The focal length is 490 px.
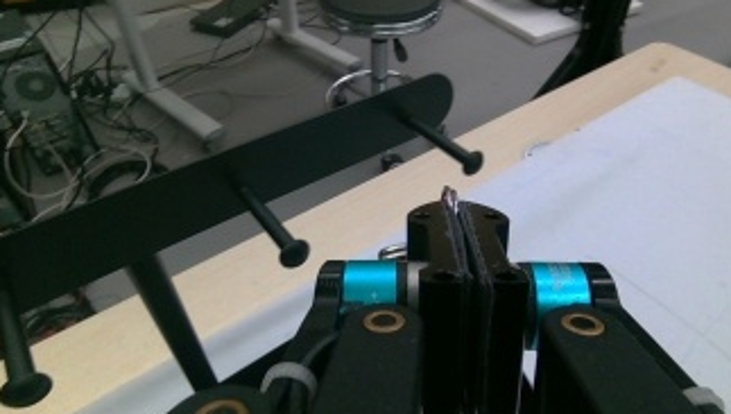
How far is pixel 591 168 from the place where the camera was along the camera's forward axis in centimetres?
44.7

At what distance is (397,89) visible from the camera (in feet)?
0.58

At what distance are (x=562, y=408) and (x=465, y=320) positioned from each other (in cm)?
2.3

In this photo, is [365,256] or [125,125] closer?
[365,256]

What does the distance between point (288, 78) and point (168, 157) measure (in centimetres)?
57.8

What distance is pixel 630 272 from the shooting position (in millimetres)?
357

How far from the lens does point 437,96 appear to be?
19.0 centimetres

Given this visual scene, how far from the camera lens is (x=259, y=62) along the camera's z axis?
2.00 m

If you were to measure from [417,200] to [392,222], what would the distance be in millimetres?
37

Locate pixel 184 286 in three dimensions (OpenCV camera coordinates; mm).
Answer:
(-136, 61, 383)

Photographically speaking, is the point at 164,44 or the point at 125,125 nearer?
the point at 125,125

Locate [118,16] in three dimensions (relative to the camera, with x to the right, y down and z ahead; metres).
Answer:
(-0.732, -0.567, 1.541)

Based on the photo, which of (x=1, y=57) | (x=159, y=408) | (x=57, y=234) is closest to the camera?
(x=57, y=234)

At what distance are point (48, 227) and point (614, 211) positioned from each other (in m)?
0.40

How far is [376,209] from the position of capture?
0.44 m

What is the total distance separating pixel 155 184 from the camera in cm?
14.3

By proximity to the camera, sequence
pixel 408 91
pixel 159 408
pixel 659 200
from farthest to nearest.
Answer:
1. pixel 659 200
2. pixel 159 408
3. pixel 408 91

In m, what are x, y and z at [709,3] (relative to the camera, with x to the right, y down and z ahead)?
(1.845, -1.095, 2.504)

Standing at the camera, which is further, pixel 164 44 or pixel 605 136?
pixel 164 44

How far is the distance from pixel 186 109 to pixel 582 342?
5.621 ft

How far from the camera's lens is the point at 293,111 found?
68.64 inches

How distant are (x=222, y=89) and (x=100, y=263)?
1.82 metres

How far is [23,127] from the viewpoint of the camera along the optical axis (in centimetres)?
136.5
